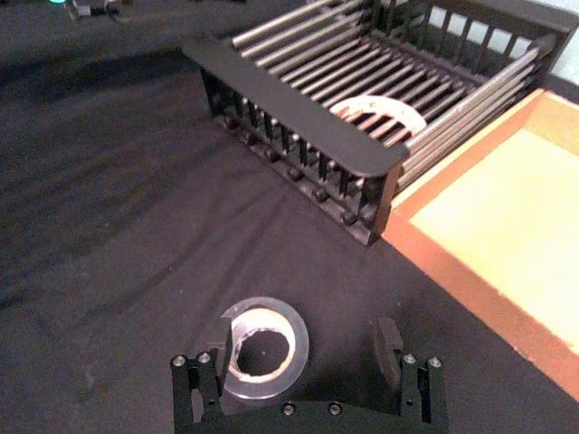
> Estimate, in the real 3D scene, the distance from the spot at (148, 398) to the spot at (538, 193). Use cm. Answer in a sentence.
The vector from the spot at (148, 398) to the spot at (538, 193) has a length of 32.9 cm.
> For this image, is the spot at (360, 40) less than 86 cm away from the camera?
yes
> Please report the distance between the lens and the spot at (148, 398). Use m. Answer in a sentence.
From where the picture was taken, the spot at (148, 398) is about 0.217 m away.
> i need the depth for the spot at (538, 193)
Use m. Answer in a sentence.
The distance between the lens and the spot at (538, 193) is 0.292 m.
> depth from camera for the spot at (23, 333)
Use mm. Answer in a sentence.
Along the camera's viewing axis, the spot at (23, 333) is 247 mm out.
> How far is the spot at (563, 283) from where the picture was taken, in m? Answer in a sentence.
The spot at (563, 283) appears at a camera distance of 0.245 m.
